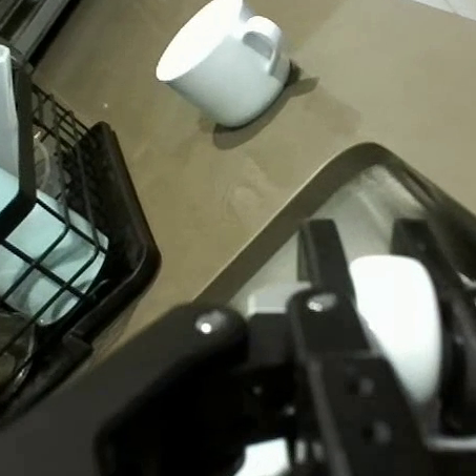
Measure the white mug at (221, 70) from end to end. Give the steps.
Actual size ≈ 8.4 cm
Endpoints: (195, 104), (264, 18)
Size in the image = √((264 − 195)² + (104 − 18)²) = 110 px
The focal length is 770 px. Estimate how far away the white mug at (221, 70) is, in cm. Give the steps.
Depth = focal length × actual size / size in the image = 770 × 8.4 / 110 = 58.8 cm
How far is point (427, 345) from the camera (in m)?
0.13
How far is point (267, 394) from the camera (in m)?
0.12
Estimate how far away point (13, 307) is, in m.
0.58
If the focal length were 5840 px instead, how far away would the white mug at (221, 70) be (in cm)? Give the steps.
Depth = focal length × actual size / size in the image = 5840 × 8.4 / 110 = 446.0 cm
